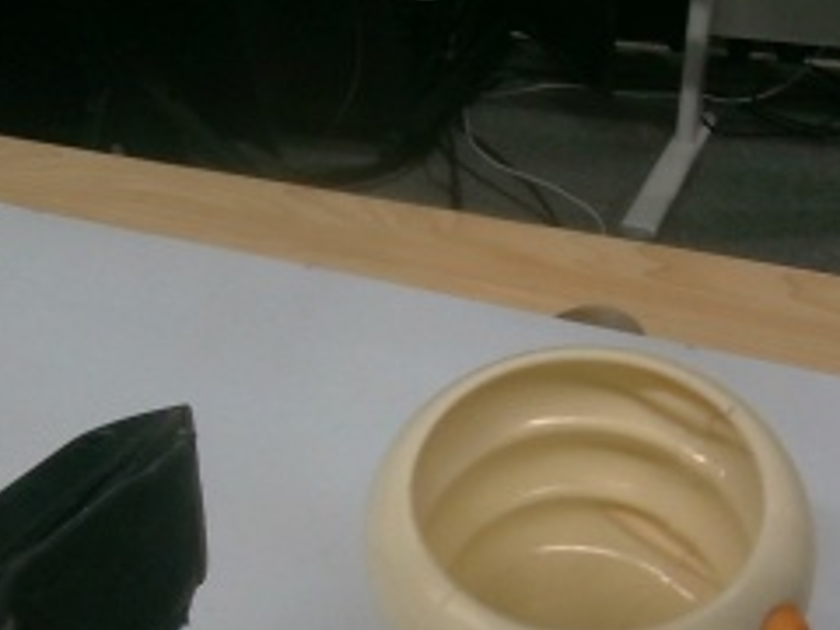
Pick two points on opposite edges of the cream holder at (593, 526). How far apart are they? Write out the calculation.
Real size ≈ 9.1 cm
Edge pixels: (376, 581), (810, 581)
Apparent size = 810 − 376 = 434 px
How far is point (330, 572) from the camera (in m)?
0.272
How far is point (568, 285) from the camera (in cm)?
41.0
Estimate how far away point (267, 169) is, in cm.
159.1
